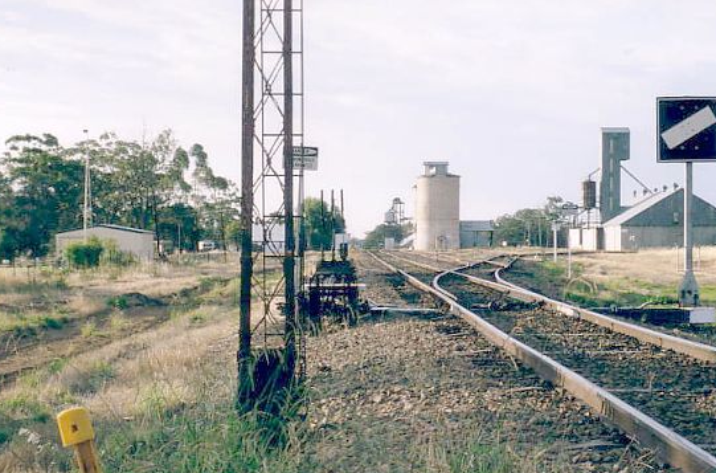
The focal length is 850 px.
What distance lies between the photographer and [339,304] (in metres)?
15.3

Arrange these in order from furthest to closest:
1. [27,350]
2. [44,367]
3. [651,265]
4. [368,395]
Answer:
1. [651,265]
2. [27,350]
3. [44,367]
4. [368,395]

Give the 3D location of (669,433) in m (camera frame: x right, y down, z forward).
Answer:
(1.94, 1.23, 5.31)

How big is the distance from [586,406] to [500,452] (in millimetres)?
1878

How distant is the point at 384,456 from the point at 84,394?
5.72 meters

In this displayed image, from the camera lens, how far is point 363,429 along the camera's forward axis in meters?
6.19

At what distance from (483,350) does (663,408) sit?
356cm

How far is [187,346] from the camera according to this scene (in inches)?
482

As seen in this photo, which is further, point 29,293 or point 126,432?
point 29,293

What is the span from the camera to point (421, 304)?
1725 cm

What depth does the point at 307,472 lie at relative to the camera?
512 cm

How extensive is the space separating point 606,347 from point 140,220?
57.3 metres

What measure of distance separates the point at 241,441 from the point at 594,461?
2.18 m

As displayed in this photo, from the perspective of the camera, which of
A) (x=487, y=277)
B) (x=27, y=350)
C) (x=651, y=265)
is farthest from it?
(x=651, y=265)

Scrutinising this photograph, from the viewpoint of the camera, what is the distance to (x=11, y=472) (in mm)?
6192

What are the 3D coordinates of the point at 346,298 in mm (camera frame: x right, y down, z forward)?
(-208, 1101, 15165)

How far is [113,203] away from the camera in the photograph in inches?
2655

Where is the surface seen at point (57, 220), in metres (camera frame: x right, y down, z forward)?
(-22.82, -1.22, 65.65)

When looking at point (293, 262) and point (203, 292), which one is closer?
point (293, 262)

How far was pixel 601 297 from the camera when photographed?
64.2 ft

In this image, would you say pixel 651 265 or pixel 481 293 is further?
pixel 651 265

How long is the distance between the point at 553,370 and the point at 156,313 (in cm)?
1818

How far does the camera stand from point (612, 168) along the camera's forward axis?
258 ft
